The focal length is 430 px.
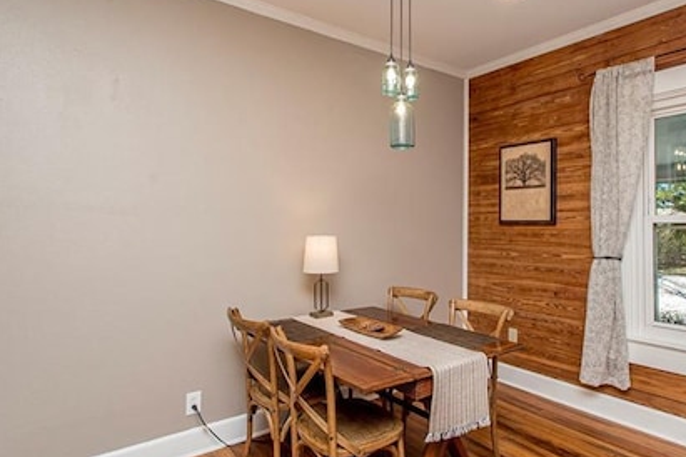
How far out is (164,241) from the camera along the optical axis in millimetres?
2434

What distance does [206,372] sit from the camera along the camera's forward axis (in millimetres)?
2546

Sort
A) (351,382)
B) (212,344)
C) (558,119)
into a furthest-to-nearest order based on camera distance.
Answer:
1. (558,119)
2. (212,344)
3. (351,382)

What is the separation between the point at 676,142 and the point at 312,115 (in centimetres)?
233

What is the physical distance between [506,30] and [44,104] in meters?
2.79

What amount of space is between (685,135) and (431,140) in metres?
1.77

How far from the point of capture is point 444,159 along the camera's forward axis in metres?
3.69

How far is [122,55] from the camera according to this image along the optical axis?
234 cm

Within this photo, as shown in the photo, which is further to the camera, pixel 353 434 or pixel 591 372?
pixel 591 372

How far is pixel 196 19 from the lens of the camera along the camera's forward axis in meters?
2.53

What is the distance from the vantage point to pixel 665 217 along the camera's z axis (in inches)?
101

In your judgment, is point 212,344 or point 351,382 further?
point 212,344

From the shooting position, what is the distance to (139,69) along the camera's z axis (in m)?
2.38

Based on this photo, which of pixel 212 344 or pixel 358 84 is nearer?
pixel 212 344

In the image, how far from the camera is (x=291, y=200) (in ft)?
9.31

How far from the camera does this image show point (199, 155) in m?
2.53

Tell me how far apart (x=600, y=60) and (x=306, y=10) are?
200 centimetres

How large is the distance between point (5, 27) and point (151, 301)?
1417 millimetres

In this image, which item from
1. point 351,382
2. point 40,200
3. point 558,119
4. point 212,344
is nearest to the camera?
point 351,382

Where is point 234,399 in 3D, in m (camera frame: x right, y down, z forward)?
(-0.62, 1.01, 2.63)

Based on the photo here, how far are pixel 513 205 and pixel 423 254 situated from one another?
0.83m

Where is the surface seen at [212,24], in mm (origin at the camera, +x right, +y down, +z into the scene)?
(-735, -1184, 2579)

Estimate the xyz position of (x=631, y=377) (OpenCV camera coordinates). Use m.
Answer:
(1.88, 0.97, 2.65)
